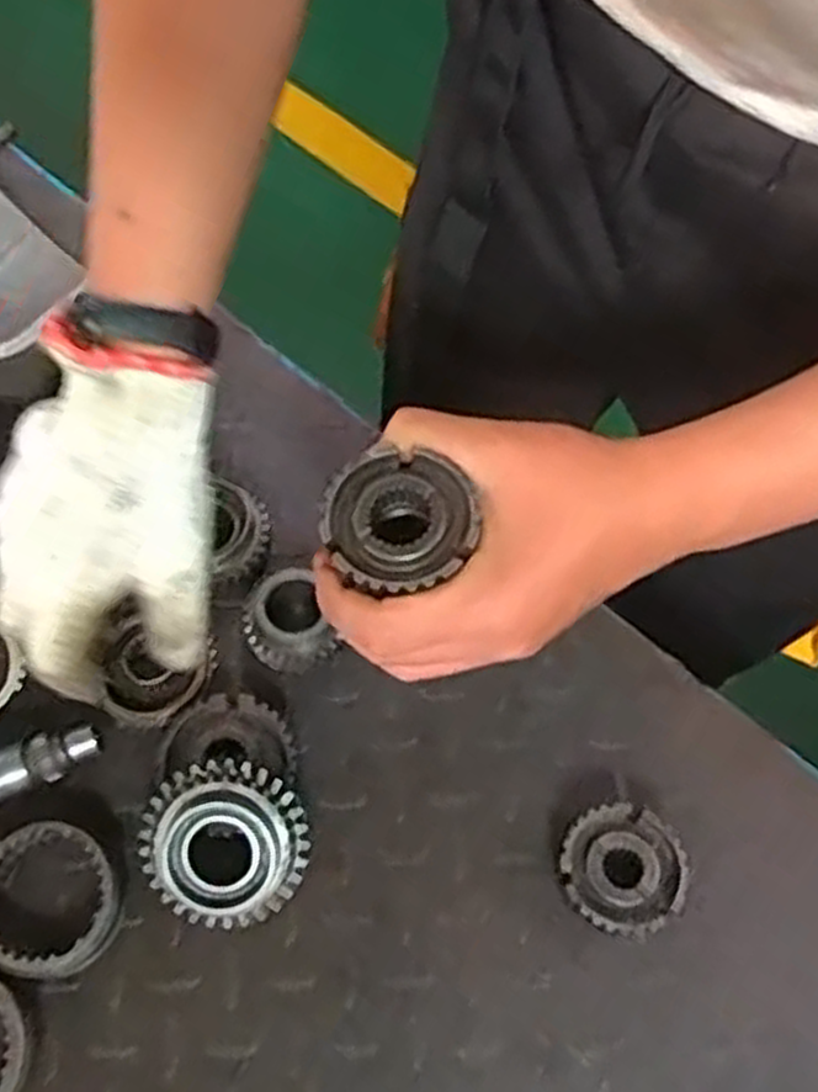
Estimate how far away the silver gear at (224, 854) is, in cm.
46.4
